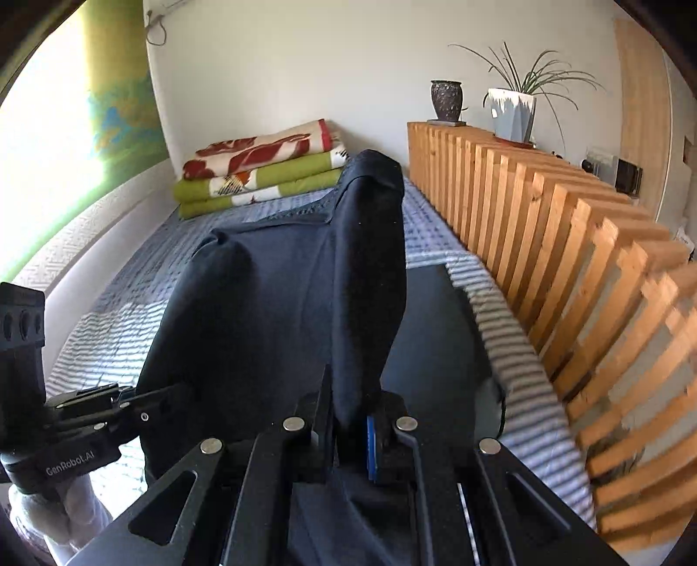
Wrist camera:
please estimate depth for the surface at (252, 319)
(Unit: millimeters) 186 millimeters.
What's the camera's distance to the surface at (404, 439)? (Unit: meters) 0.073 meters.
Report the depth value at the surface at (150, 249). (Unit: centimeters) 85.8 centimeters.
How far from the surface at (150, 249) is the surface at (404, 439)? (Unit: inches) 45.4 inches.
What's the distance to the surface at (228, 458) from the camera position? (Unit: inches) 2.4 inches.
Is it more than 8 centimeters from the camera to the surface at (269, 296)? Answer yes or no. Yes.
